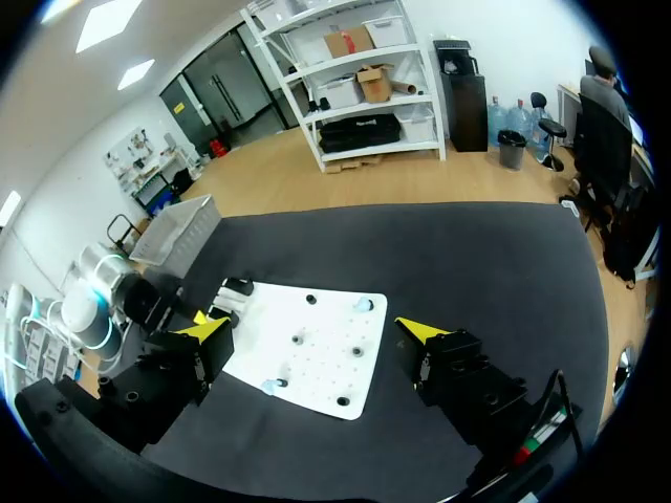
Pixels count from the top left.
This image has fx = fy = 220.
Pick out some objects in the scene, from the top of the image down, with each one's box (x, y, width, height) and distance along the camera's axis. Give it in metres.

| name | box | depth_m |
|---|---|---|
| black water dispenser | [434, 40, 54, 112] | 1.158 |
| cardboard box | [356, 65, 37, 38] | 1.241 |
| white plastic storage bin | [319, 73, 45, 36] | 1.414 |
| white plastic storage bin | [394, 106, 42, 37] | 1.511 |
| black bag | [320, 114, 81, 39] | 1.795 |
| black bag | [171, 169, 22, 26] | 3.616 |
| white plastic storage bin | [130, 196, 91, 82] | 0.641 |
| white perforated board | [223, 283, 164, 137] | 0.255 |

